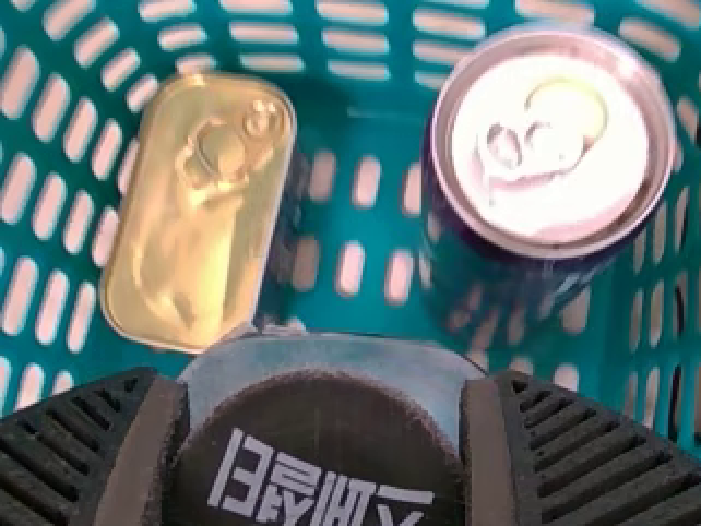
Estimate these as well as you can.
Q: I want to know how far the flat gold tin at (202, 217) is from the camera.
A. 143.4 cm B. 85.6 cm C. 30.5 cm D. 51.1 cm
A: C
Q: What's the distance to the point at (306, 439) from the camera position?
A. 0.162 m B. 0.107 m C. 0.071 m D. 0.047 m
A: B
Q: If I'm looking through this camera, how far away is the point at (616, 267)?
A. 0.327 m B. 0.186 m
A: A
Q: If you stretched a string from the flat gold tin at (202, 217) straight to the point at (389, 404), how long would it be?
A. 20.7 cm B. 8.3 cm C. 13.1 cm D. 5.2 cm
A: A
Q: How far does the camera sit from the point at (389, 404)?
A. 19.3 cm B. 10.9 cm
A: B
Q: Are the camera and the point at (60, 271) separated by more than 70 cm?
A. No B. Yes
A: A
